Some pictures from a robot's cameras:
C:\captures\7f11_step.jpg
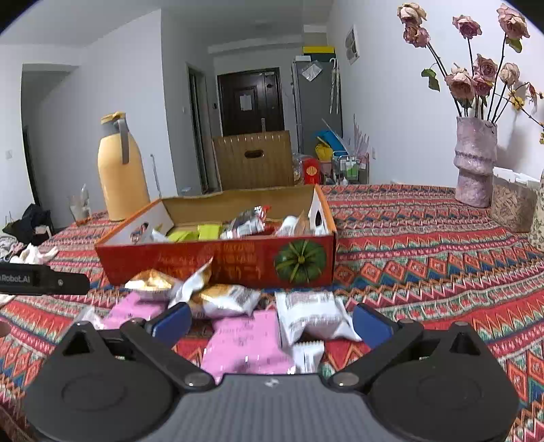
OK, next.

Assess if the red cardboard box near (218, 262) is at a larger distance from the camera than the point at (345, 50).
No.
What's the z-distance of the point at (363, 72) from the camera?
Roughly 161.5 cm.
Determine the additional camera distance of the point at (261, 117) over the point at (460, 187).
Roughly 382.4 cm.
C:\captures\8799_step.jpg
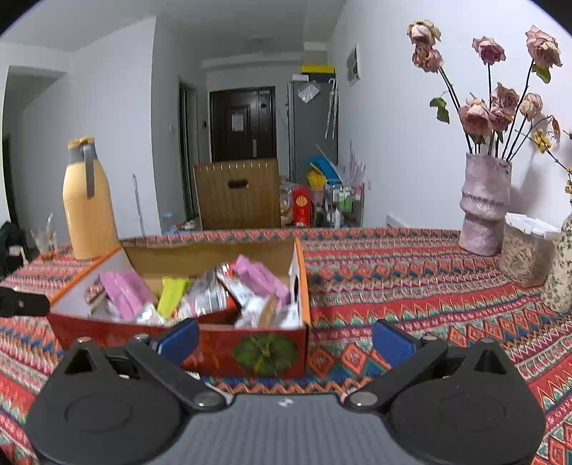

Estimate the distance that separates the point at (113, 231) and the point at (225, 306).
Roughly 52.7 cm.
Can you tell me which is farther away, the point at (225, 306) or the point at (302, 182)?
The point at (302, 182).
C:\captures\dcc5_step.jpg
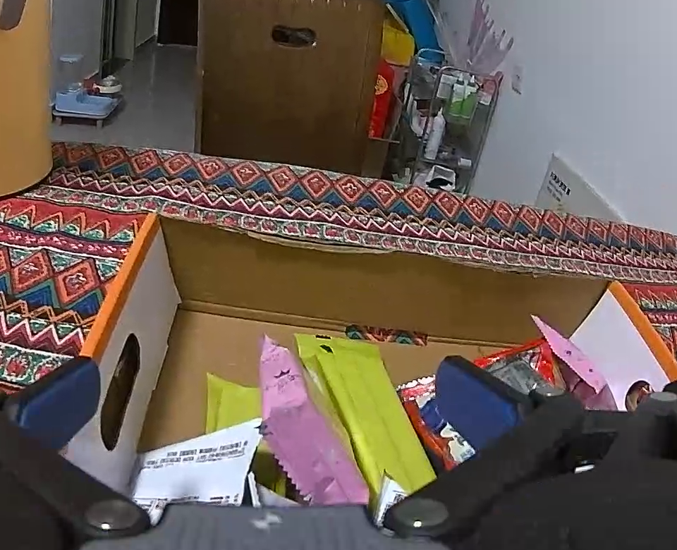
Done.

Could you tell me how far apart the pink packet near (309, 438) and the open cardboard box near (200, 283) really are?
Roughly 17.3 cm.
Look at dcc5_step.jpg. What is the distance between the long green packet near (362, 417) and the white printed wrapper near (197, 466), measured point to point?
Roughly 9.6 cm.
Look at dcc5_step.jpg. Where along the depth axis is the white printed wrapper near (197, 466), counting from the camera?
Roughly 20.6 cm.
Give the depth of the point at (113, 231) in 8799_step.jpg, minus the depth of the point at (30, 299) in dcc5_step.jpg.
28.2 cm.
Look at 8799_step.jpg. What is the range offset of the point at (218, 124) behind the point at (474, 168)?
Roughly 379.0 cm.
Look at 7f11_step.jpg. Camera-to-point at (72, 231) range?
Roughly 61.3 cm.
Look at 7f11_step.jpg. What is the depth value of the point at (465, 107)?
Roughly 42.0 cm.
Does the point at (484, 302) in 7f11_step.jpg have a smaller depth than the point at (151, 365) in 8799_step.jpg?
No.
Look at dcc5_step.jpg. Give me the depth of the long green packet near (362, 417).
Roughly 27.0 cm.
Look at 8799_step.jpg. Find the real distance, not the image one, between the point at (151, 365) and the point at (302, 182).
Roughly 306.6 cm.
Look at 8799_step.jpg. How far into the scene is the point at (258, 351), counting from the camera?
Roughly 22.8 cm.
